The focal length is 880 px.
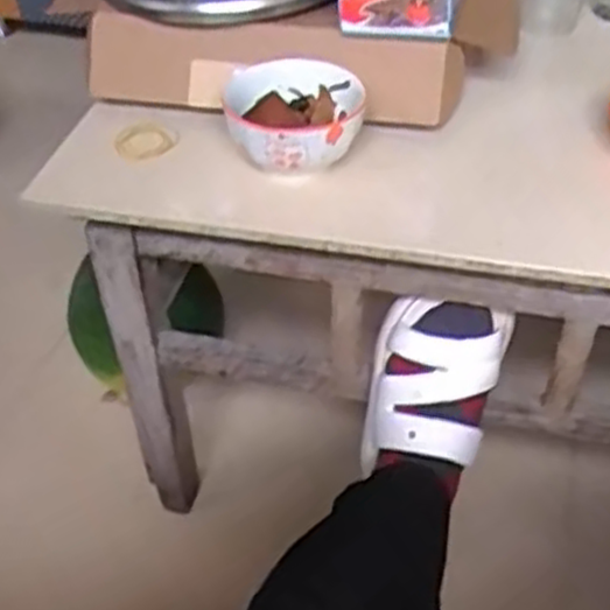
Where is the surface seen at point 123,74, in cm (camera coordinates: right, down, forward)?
(-20.8, -26.4, 99.2)

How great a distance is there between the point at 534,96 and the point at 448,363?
1.396 ft

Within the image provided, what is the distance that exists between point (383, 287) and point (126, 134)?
312mm

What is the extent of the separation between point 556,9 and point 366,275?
506mm

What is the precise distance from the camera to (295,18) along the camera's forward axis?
873mm

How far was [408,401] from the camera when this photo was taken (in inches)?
32.80

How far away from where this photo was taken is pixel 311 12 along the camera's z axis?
875 mm

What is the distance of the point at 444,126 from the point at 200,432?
2.009 ft

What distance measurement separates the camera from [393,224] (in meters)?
0.868

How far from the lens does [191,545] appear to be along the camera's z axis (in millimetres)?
1282

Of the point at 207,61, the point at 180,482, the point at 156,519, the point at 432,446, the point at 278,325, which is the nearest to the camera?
the point at 432,446

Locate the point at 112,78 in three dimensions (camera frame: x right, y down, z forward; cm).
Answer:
(-22.1, -25.9, 99.4)

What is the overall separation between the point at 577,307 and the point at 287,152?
0.949 feet

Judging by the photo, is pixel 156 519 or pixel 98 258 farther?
pixel 156 519

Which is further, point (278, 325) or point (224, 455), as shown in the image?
point (278, 325)

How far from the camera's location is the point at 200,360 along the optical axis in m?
0.969

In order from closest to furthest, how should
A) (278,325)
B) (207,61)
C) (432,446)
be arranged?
(432,446) → (207,61) → (278,325)

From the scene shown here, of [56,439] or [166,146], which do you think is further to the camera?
[56,439]

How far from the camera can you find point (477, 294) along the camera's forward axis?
2.619 ft

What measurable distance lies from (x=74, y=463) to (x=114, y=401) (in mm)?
116

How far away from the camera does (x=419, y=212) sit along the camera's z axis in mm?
848

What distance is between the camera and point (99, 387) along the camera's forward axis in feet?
4.375

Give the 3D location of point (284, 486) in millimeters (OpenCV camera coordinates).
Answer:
(-31, 266, 1299)
